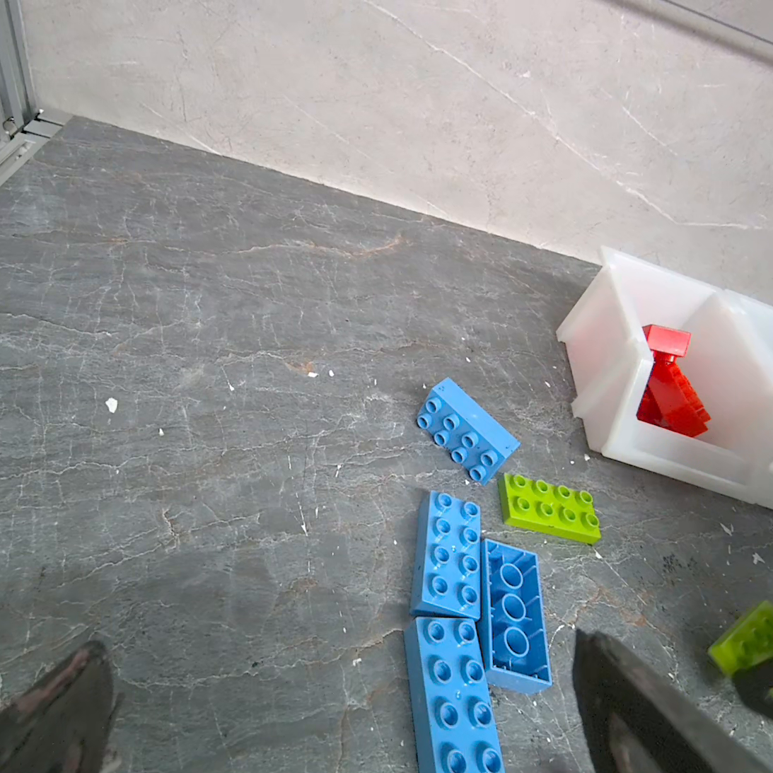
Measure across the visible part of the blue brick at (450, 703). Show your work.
Physical size: about 3.6 cm
Edges: (412, 708), (490, 699)
Size in pixels = sqrt((490 - 412)^2 + (708 - 699)^2) = 79 px
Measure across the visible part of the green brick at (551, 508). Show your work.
Physical size: about 6.7 cm
Edges: (501, 497), (598, 519)
Size in pixels = sqrt((598 - 501)^2 + (519 - 497)^2) = 99 px
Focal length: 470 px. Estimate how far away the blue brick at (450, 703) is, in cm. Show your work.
Distance from the camera = focal length * physical size / size in pixels = 470 * 3.6 / 79 = 21.4 cm
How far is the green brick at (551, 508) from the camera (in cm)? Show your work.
Distance from the camera = focal length * physical size / size in pixels = 470 * 6.7 / 99 = 31.8 cm
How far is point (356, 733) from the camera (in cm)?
21.4
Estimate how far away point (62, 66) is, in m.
0.479
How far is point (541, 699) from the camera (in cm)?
24.5
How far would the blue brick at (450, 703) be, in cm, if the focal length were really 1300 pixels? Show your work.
Distance from the camera = focal length * physical size / size in pixels = 1300 * 3.6 / 79 = 59.2 cm
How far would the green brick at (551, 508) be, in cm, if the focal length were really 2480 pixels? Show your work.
Distance from the camera = focal length * physical size / size in pixels = 2480 * 6.7 / 99 = 167.8 cm
